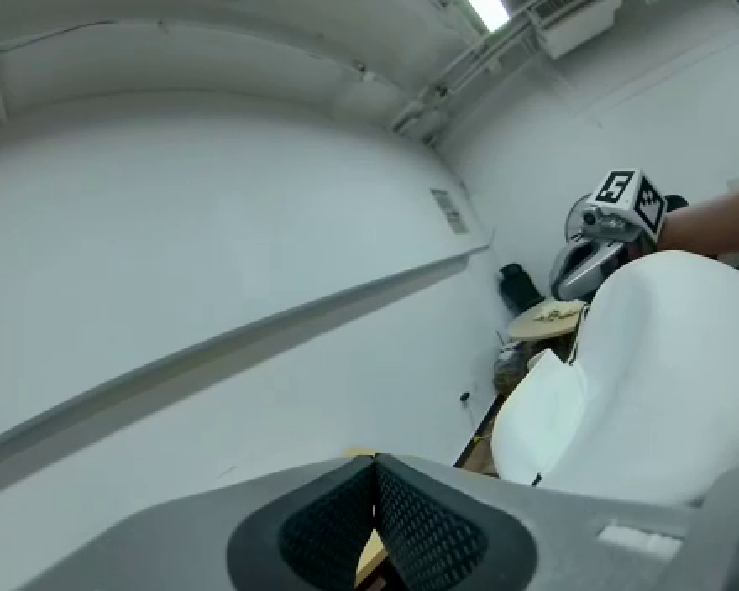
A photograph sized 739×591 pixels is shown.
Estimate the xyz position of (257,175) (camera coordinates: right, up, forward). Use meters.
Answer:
(-0.629, 0.692, 1.332)

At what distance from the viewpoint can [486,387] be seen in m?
2.12

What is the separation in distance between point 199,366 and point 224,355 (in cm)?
12.1

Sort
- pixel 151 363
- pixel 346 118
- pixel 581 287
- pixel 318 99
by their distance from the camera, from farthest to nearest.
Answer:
1. pixel 346 118
2. pixel 318 99
3. pixel 151 363
4. pixel 581 287

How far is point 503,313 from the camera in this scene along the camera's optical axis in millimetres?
2745

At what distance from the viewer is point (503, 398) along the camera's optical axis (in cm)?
216.8

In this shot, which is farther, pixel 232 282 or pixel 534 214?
pixel 534 214

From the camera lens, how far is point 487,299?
8.720 ft

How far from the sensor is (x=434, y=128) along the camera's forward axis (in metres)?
2.85

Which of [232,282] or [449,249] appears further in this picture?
[449,249]

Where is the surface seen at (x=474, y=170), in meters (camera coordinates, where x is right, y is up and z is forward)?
(1.320, 1.629, 2.978)

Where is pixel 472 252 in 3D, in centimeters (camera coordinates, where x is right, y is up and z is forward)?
(113.8, 49.2, 269.0)

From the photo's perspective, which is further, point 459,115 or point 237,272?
point 459,115

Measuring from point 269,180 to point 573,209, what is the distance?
278.2cm

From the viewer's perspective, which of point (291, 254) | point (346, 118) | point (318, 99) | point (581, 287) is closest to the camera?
point (581, 287)

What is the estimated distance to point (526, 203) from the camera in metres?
2.70

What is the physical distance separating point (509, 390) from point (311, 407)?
74.78 inches

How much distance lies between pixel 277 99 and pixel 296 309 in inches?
67.03

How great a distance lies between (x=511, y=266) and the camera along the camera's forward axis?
285.3cm

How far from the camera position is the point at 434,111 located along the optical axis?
2564 millimetres

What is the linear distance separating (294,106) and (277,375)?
2.00 meters

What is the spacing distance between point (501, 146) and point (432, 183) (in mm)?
1094

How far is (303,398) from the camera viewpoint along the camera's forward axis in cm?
116.0
